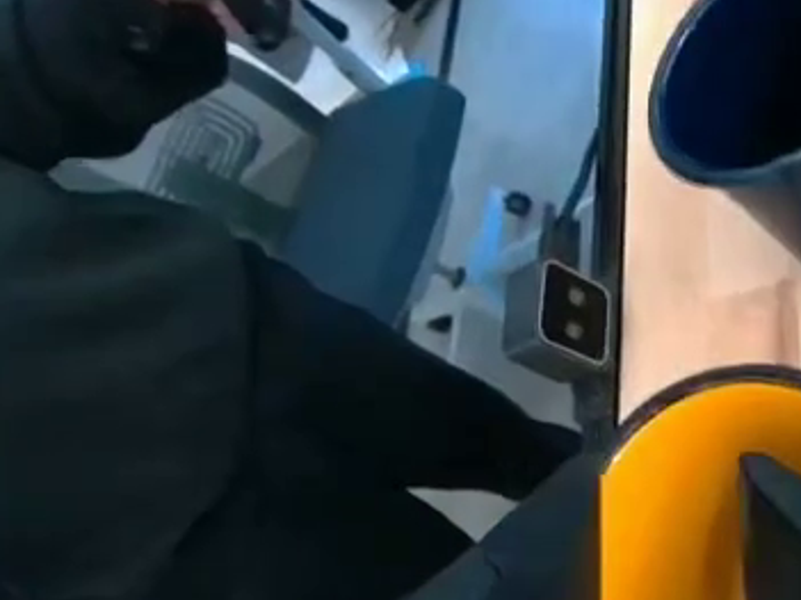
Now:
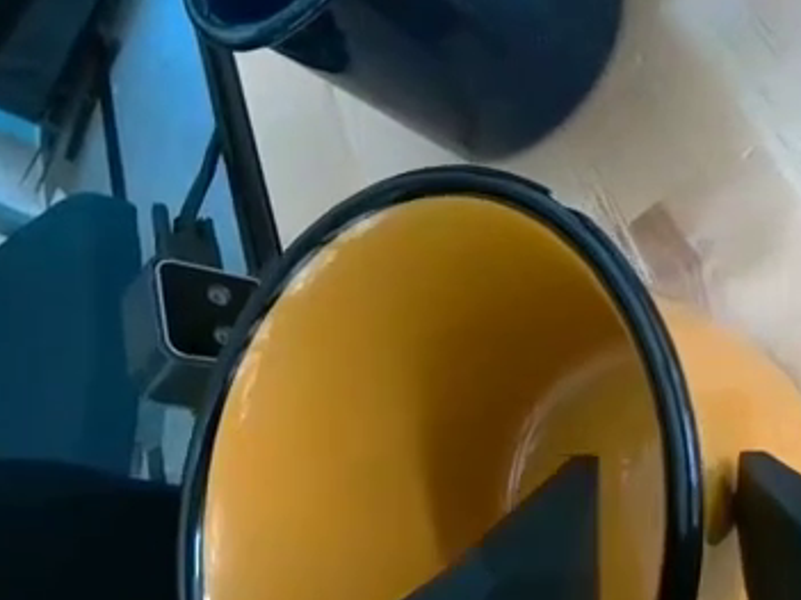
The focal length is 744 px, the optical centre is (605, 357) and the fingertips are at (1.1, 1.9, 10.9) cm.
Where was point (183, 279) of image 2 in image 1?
[557, 280]
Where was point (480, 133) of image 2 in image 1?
out of view
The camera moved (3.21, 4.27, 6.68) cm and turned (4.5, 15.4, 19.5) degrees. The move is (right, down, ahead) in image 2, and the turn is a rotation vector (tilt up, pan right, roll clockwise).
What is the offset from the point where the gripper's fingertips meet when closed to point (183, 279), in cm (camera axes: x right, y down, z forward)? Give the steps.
Match in image 1: (557, 280)
Lens distortion: small
Without the rotation = (557, 280) rotated by (-4.5, -15.4, -19.5) degrees = (337, 392)
Shift in x = 337 - 183 = 154 px
Pixels from centre = 337 - 605 = -268 px
Depth = (focal length × move right - pixels from centre × move ahead) / shift = (744 × 3.21 - (-268) × 6.68) / 154 = (2388.24 - (-1790.24)) / 154 = 4178.48 / 154 = 27.1 cm
Right of the camera = (x - centre x) × depth / focal length = (183 - 605) × 27.1 / 744 = -15.4 cm
Down from the camera = (y - centre y) × depth / focal length = (279 - 357) × 27.1 / 744 = -2.8 cm
Offset = (right, down, depth) - fingertips = (-15.4, -2.8, 27.1) - (1.1, 1.9, 10.9) = (-16.5, -4.7, 16.2) cm
Between the fingers? no
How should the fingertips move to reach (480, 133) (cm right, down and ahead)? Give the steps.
Match in image 1: out of view, so can't triangulate
Estimated depth ≈ 23.4 cm
Right of the camera = (x - centre x) × depth / focal length = (480 - 605) × 23.4 / 744 = -3.9 cm
Down from the camera = (y - centre y) × depth / focal length = (133 - 357) × 23.4 / 744 = -7.0 cm
Offset = (right, down, depth) - fingertips = (-3.9, -7.0, 23.4) - (1.1, 1.9, 10.9) = (-5.0, -8.9, 12.5) cm
Between the fingers? no
